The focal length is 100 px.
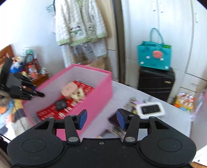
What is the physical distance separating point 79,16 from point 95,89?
0.878 meters

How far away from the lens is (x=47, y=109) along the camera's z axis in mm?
348

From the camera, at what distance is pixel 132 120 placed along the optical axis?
0.275 ft

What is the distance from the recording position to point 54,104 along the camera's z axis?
0.375 m

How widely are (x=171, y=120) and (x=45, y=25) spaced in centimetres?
167.0

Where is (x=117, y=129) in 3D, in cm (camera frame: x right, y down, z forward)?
(4.9, 12.3, 27.8)

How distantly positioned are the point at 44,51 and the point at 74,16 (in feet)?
2.542

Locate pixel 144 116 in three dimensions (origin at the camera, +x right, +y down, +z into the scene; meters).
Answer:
(0.137, 0.083, 0.275)

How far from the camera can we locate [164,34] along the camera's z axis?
2.071 ft

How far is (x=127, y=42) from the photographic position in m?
0.898

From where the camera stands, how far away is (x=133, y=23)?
72.7 cm

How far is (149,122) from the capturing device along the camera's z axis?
7.9cm

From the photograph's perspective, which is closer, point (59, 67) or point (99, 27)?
point (99, 27)

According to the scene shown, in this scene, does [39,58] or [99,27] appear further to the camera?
[39,58]

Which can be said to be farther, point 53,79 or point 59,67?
point 59,67

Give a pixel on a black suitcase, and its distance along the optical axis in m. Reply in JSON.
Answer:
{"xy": [155, 84], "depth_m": 0.766}

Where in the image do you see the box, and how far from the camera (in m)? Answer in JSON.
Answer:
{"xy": [98, 95], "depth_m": 0.288}

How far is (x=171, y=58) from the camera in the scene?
73.0 centimetres

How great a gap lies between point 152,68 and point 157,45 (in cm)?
21.4

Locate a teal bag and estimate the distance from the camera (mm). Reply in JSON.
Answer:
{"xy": [154, 56], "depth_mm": 664}
